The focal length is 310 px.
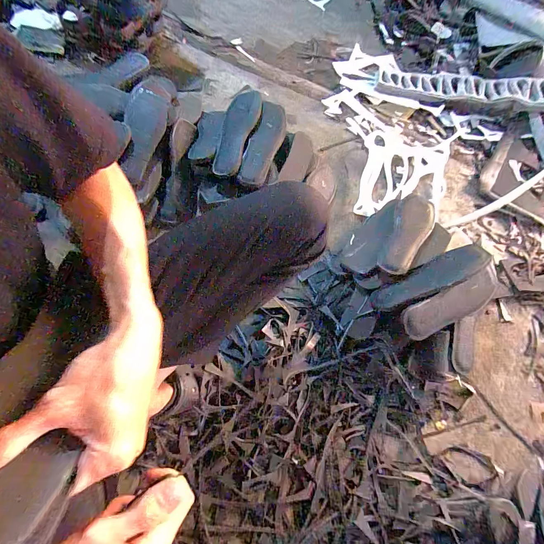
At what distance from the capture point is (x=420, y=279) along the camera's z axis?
0.640 metres

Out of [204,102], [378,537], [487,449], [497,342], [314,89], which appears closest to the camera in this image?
[378,537]

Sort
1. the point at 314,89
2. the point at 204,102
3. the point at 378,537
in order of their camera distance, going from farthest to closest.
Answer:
1. the point at 314,89
2. the point at 204,102
3. the point at 378,537

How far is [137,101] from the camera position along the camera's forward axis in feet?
2.288

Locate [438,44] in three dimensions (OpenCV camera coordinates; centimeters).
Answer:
(59.3, -81.2, 112.0)

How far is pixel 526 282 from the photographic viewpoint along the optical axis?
78.7 cm

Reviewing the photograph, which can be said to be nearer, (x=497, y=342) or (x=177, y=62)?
(x=497, y=342)

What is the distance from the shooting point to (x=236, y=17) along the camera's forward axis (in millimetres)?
1255

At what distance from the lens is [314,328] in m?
0.661

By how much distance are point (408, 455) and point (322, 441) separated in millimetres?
169

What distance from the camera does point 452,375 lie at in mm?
664

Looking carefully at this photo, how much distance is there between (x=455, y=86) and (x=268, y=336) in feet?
3.535

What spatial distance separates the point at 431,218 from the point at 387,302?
0.757 feet

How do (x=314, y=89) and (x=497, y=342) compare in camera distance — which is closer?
(x=497, y=342)

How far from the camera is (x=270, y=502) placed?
0.550 metres

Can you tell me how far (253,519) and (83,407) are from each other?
0.462 meters

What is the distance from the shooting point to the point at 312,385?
2.021 ft

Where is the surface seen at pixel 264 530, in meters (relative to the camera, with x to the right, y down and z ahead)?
(-0.012, 0.442, 0.537)

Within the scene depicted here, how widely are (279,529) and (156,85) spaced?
1001 mm

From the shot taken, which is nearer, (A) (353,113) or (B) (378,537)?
(B) (378,537)

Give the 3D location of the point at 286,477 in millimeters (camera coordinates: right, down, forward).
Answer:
(26, 369, 564)

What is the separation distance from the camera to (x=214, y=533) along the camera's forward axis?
53.1 centimetres

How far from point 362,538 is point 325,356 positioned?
0.305 metres
